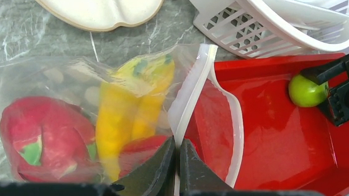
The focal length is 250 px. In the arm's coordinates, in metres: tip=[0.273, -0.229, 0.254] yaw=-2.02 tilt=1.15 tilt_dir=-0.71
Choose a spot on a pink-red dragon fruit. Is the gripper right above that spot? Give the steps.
Pink-red dragon fruit: at (42, 141)
Going straight down, the gripper lands at: (101, 154)
Offset right in the image ≈ -0.075 m
Offset up in the image ≈ 0.008 m
Image right, in the arm's axes = (cos(yaw), sin(yaw)) = (cos(-2.02), sin(-2.02)) = (-0.434, -0.901)
Image up, in the arm's axes = (-sin(yaw), cos(yaw)) = (0.901, -0.434)
Move = offset right × image right + offset up × image up = -0.075 × (-0.434, -0.901) + 0.008 × (0.901, -0.434) = (0.040, 0.064) m
Target = tip + move = (0.273, -0.229) + (0.040, 0.064) = (0.313, -0.165) m
Distance to move = √(0.040² + 0.064²) = 0.075 m
Lined up (within 0.02 m)? 0.075 ≥ 0.02, so no
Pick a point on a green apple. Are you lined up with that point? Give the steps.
Green apple: at (306, 90)
Going straight down, the gripper lands at: (101, 154)
Offset right in the image ≈ 0.374 m
Offset up in the image ≈ 0.136 m
Image right, in the arm's axes = (cos(yaw), sin(yaw)) = (cos(-2.02), sin(-2.02)) = (-0.434, -0.901)
Image up, in the arm's axes = (-sin(yaw), cos(yaw)) = (0.901, -0.434)
Move = offset right × image right + offset up × image up = 0.374 × (-0.434, -0.901) + 0.136 × (0.901, -0.434) = (-0.040, -0.396) m
Target = tip + move = (0.273, -0.229) + (-0.040, -0.396) = (0.233, -0.625) m
Distance to move = √((-0.040)² + (-0.396)²) = 0.398 m
Lined up (within 0.02 m)? 0.398 ≥ 0.02, so no
